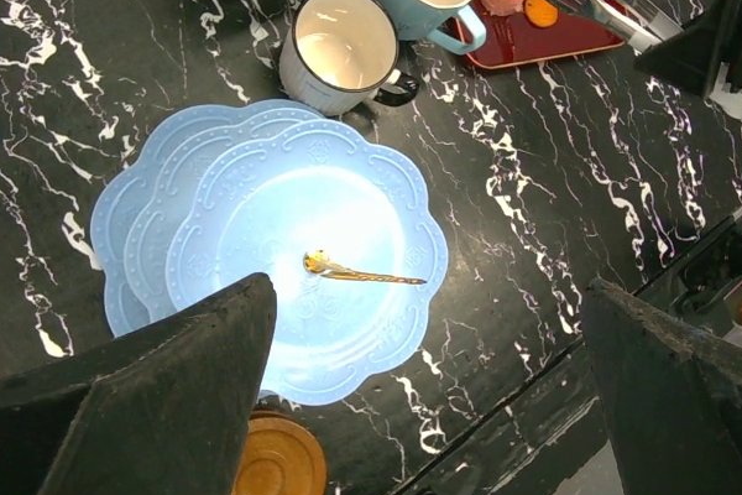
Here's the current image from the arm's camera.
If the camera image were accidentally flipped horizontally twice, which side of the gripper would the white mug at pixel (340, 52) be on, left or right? left
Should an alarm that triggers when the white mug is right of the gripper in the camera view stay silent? yes
